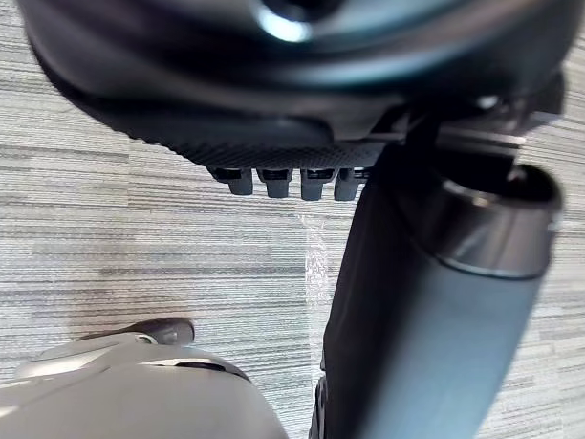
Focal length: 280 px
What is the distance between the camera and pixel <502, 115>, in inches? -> That's 1.7 in.
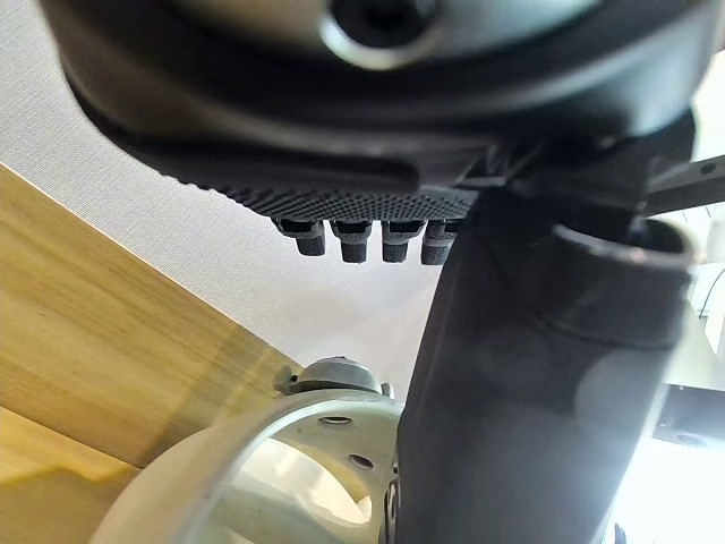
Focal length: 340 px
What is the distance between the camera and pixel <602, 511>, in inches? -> That's 2.4 in.
